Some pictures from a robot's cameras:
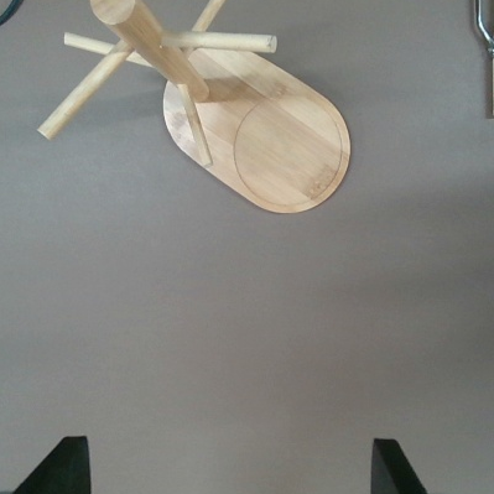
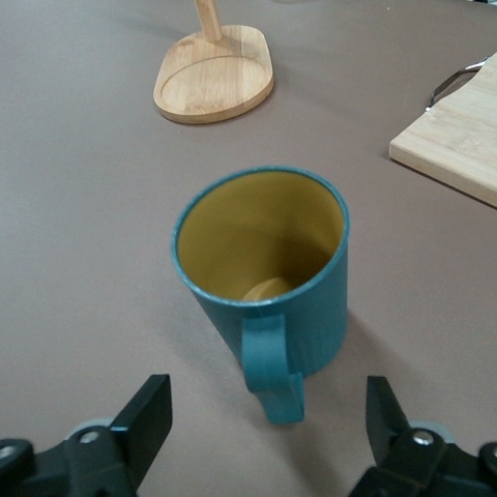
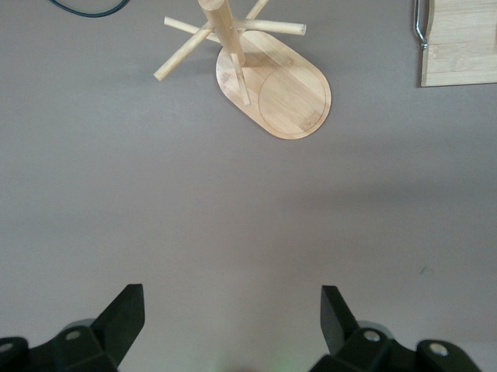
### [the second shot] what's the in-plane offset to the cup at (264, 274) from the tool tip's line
Left 0.009 m, up 0.038 m

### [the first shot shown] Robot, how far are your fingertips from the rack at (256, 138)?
Roughly 0.430 m

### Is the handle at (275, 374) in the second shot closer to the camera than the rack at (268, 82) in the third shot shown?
Yes

